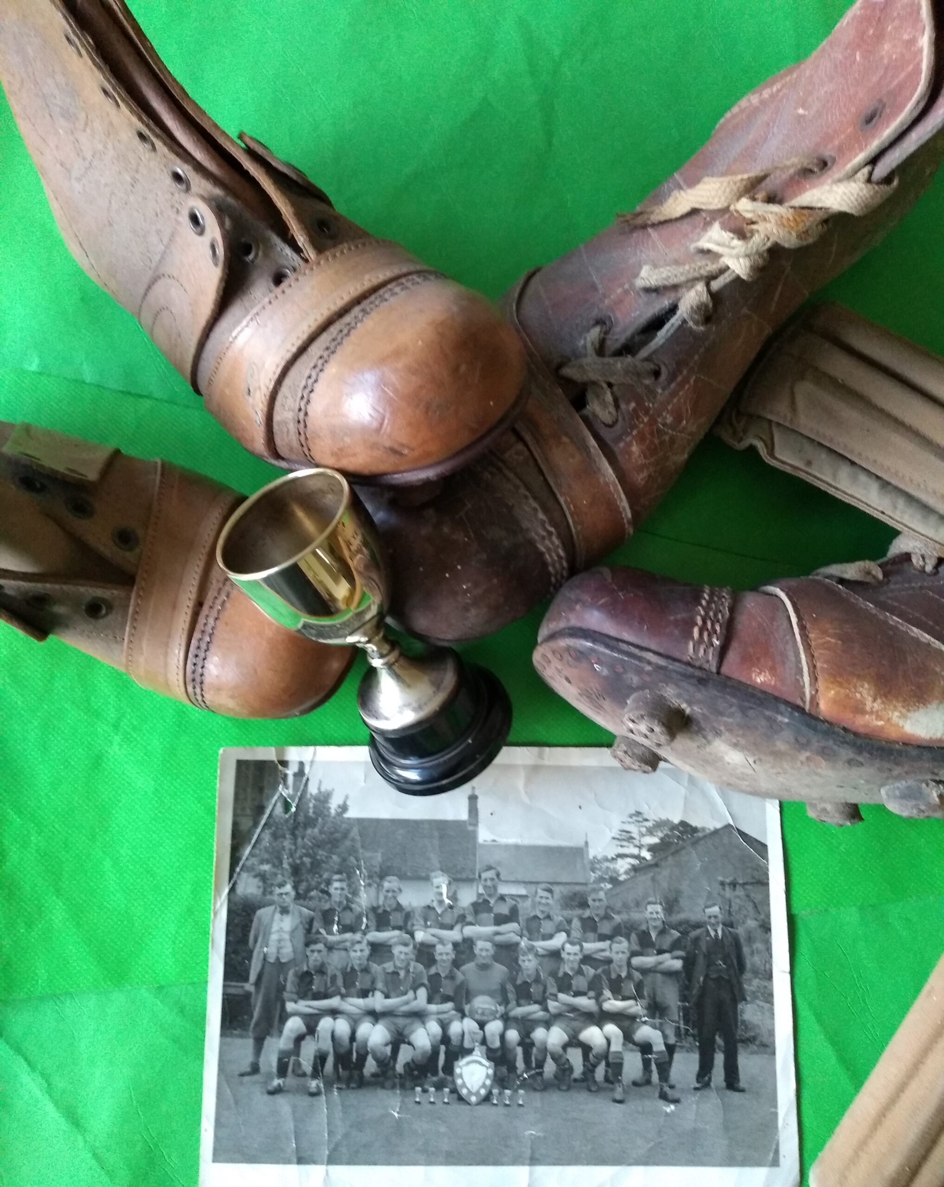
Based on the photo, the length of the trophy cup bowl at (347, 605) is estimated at 4.7 inches.
